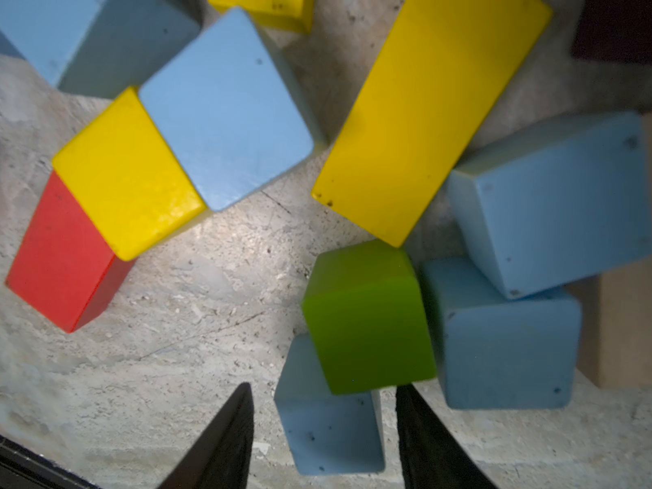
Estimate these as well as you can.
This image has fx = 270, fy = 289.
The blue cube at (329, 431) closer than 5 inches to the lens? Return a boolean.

true

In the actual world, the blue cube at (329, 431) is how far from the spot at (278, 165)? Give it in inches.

3 inches

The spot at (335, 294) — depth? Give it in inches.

3 inches

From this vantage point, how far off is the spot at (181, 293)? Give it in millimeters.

110 millimeters

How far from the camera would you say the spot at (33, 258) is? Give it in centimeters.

9 centimeters

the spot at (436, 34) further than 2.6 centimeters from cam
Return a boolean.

true

